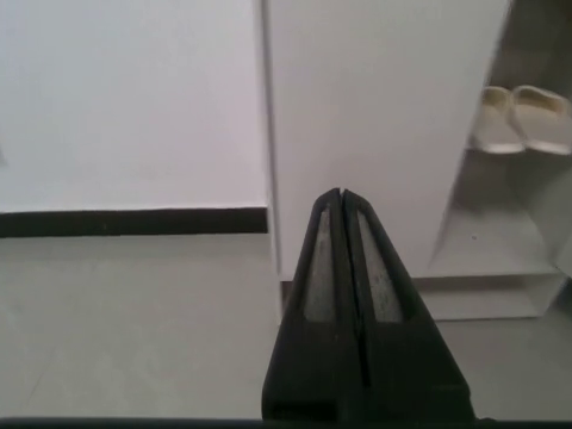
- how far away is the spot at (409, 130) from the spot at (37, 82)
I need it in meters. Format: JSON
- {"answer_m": 0.588}
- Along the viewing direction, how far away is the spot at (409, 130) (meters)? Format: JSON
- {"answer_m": 0.416}
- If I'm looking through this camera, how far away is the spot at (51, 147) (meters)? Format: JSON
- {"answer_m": 0.702}
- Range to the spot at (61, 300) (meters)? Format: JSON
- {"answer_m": 0.706}
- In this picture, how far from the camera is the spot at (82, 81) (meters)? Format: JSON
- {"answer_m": 0.635}
